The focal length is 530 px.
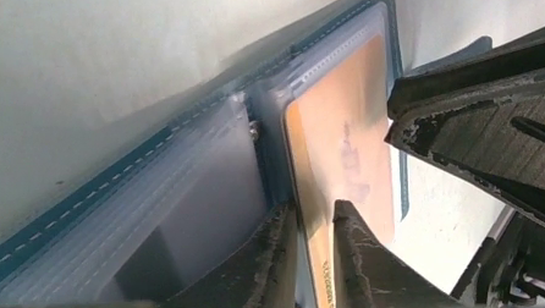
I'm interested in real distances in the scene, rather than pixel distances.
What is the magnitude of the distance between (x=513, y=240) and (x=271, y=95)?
1.160ft

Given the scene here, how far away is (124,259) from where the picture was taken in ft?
0.346

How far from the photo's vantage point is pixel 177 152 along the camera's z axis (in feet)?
0.383

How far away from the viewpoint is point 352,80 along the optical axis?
0.157 meters

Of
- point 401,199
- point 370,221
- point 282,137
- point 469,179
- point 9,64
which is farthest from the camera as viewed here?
point 401,199

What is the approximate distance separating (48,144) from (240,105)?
0.046 metres

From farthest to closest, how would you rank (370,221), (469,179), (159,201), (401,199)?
(401,199) > (370,221) > (469,179) > (159,201)

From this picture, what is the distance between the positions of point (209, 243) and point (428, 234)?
0.589 ft

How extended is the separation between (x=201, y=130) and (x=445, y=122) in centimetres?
7.5

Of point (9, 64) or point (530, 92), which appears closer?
point (9, 64)

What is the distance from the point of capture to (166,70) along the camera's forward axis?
4.51 inches

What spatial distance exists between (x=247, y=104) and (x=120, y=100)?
1.34 inches

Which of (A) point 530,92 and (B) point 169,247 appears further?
(A) point 530,92

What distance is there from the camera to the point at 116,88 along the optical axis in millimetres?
106

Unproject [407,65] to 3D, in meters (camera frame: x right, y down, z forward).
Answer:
(0.054, -0.035, 0.205)

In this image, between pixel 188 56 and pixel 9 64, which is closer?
pixel 9 64

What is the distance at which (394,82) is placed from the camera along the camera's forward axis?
187 millimetres

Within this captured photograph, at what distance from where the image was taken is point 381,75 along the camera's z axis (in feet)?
0.573

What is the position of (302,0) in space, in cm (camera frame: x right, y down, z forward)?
(0.9, -4.2, 14.4)

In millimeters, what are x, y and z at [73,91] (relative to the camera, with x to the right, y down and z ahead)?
(-36, -12, 100)

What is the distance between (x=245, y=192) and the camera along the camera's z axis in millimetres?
133

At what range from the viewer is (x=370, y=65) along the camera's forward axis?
0.543ft
